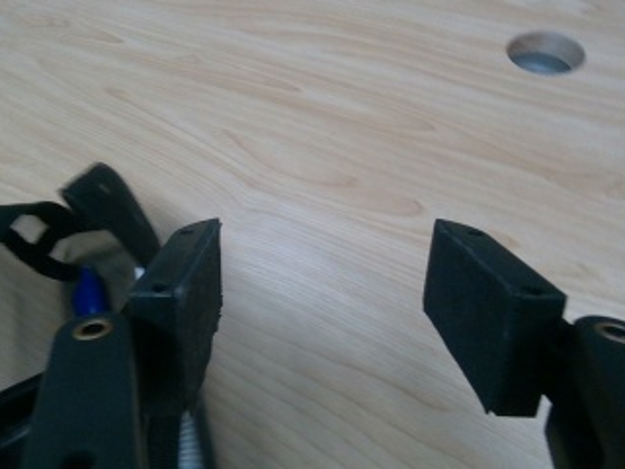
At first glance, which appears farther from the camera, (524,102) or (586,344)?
(524,102)

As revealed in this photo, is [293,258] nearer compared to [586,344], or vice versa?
[586,344]

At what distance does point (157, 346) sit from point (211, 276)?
2.4cm

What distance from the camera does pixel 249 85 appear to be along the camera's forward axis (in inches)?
12.29

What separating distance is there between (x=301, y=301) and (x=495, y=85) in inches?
7.93

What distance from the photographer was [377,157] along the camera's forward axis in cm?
26.5

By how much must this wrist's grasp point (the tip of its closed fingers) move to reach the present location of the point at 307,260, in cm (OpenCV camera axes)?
(-0.4, 0.8, 11.5)

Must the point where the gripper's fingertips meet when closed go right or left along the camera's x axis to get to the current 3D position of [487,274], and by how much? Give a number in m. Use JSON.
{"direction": "right", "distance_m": 0.032}

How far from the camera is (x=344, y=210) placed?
0.245 m

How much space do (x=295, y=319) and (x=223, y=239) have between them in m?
0.064

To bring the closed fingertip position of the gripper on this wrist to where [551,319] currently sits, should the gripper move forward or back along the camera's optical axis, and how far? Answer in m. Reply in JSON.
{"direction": "back", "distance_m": 0.038}

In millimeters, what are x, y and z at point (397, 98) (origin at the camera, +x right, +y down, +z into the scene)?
(57, -92, 293)

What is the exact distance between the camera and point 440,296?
10.3 centimetres

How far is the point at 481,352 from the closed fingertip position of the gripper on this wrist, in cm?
4.6

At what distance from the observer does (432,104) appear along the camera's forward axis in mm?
287

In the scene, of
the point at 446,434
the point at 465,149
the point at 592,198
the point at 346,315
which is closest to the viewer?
the point at 446,434

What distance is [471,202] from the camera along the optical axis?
0.242 meters

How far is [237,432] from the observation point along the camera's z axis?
18.3cm

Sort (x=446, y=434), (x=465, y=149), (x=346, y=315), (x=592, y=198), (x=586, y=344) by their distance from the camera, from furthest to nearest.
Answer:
(x=465, y=149) → (x=592, y=198) → (x=346, y=315) → (x=446, y=434) → (x=586, y=344)

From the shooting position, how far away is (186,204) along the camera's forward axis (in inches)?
9.98

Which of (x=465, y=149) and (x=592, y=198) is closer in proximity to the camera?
(x=592, y=198)

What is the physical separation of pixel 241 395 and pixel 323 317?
0.053 metres

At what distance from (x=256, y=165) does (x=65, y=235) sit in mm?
118

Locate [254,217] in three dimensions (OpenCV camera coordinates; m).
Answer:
(-0.034, -0.010, 0.245)

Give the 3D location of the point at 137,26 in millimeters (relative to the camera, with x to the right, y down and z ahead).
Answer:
(-157, -187, 369)

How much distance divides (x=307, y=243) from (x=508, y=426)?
124 mm

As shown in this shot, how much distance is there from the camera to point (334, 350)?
0.201 metres
